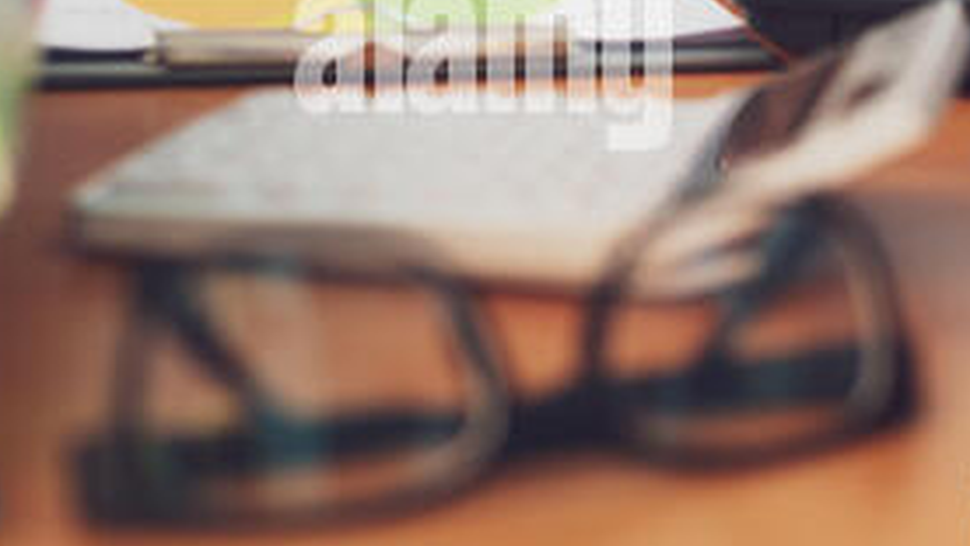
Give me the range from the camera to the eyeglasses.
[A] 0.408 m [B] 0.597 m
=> A
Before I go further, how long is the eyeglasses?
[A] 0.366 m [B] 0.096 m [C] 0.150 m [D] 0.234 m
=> C
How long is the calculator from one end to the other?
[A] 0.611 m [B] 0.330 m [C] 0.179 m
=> C
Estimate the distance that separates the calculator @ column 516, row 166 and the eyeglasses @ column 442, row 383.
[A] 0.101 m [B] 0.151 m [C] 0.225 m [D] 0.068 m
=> D
